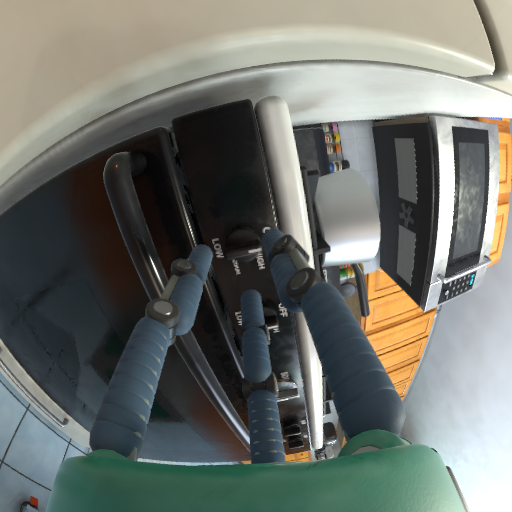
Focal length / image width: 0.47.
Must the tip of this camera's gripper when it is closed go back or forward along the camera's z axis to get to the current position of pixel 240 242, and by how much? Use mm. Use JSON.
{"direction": "forward", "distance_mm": 54}

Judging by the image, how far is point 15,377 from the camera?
0.992 ft

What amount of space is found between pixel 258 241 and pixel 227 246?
0.095 feet

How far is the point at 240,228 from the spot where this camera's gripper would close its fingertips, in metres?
0.06

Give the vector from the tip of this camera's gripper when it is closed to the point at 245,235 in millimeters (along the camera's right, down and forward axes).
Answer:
(0, -30, 51)

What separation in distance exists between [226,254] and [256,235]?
33 mm

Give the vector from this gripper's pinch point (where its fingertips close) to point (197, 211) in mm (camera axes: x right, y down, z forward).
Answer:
(-44, -53, 48)

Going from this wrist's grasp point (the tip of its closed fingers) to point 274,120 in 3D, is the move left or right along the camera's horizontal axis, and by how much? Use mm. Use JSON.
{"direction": "right", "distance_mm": 25}

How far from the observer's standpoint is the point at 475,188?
1.945 ft

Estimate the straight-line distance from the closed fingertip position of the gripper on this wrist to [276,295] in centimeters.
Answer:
10.1

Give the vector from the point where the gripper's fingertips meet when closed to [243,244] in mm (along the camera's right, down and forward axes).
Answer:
(-1, -22, 47)

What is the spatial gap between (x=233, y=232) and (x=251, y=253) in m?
0.03

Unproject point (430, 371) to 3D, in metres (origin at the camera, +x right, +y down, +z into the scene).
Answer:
(2.181, 1.444, 2.179)

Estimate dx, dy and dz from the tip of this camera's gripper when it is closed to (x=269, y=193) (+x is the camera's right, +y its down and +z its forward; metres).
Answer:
(0.022, -0.068, 0.045)

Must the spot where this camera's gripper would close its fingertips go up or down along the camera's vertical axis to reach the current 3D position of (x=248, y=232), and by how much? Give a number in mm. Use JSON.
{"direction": "up", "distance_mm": 33}

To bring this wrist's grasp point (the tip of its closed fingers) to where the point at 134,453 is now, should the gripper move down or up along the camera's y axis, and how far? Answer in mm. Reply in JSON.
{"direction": "down", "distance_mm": 41}

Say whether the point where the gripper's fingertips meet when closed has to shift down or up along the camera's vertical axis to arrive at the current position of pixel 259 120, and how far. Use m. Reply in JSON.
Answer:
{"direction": "up", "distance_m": 0.130}

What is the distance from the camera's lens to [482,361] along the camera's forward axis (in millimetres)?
1306

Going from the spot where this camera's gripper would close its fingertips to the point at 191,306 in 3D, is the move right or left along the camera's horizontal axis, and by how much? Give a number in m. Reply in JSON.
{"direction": "left", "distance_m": 0.020}

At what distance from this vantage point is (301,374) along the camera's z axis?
32.2cm
